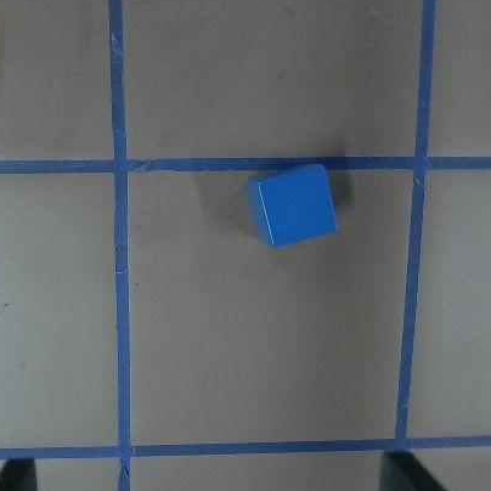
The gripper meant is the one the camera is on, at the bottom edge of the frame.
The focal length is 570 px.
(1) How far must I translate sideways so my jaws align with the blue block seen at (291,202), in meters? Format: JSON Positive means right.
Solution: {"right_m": 0.078}
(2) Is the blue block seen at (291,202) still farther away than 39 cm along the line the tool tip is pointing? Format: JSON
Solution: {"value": false}
